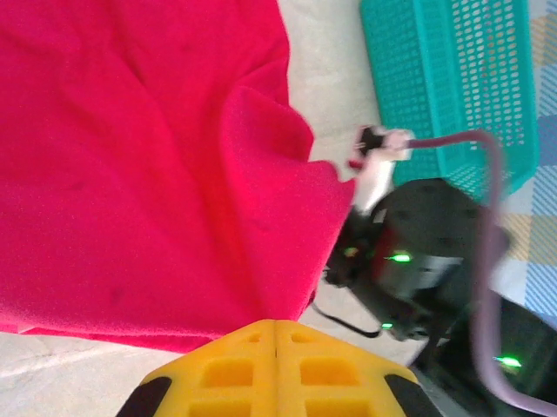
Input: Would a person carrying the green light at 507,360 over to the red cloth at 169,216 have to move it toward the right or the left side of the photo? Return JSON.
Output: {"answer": "left"}
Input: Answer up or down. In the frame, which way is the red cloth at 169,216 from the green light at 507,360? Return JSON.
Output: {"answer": "up"}
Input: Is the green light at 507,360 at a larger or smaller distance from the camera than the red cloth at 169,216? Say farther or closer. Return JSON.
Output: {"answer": "closer"}
